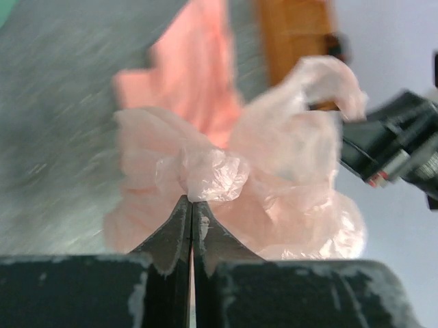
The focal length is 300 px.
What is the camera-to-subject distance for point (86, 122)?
0.361 metres

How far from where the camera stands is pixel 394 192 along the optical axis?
755 mm

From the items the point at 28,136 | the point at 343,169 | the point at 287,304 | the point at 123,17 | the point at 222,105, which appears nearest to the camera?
the point at 287,304

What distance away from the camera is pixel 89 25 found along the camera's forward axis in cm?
37.0

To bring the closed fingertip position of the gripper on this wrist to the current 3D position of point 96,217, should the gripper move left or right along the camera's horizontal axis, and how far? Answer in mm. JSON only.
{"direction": "left", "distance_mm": 142}

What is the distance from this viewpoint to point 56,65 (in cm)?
33.8

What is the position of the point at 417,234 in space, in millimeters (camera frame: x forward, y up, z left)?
(737, -169, -472)

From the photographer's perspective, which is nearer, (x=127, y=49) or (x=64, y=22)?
(x=64, y=22)

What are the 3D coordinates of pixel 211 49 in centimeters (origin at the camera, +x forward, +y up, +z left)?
(49.8, 19.2, 1.4)

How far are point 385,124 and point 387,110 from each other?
2.5 centimetres

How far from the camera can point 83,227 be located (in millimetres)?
351

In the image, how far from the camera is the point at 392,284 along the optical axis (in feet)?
0.109

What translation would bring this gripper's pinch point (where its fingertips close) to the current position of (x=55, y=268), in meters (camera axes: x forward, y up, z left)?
(-0.117, 0.007, 0.005)

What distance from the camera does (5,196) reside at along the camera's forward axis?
11.58 inches

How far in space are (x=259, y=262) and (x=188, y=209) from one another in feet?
0.296

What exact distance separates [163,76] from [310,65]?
0.217 m

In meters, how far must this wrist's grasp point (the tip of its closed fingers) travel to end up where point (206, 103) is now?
0.347

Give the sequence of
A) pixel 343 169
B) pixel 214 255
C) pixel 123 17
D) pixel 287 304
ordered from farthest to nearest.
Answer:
pixel 343 169
pixel 123 17
pixel 214 255
pixel 287 304

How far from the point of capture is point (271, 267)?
0.034m

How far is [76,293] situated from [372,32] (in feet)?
2.899

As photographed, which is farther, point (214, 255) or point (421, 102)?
point (421, 102)

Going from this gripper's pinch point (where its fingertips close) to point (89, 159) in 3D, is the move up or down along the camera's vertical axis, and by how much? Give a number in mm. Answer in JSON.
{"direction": "up", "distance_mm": 25}

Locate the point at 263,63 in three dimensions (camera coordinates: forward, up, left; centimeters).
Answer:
(63.4, 21.4, -9.3)

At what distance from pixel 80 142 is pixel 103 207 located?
86mm

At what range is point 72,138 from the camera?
348mm

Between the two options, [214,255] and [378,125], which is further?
[378,125]

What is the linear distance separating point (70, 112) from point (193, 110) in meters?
0.176
